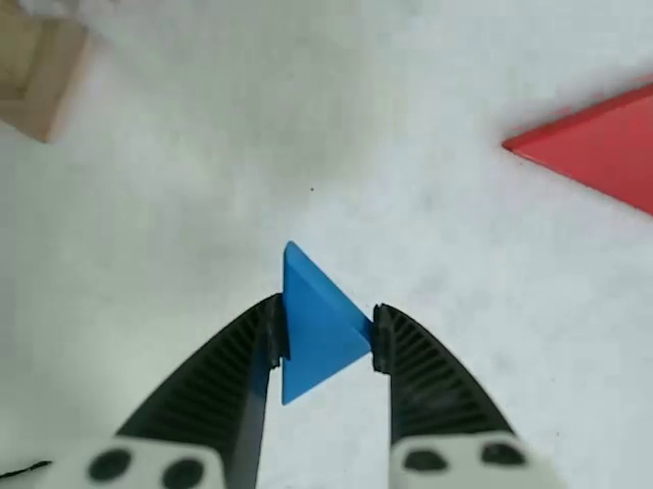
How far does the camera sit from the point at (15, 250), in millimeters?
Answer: Estimated at 173mm.
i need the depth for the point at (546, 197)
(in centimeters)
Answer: It's 14.9cm away.
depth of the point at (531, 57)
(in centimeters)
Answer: The depth is 12.9cm.
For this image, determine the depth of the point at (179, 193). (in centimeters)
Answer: The depth is 15.6cm.
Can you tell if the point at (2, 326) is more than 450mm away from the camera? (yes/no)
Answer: no
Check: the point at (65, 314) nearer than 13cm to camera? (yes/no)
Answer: no
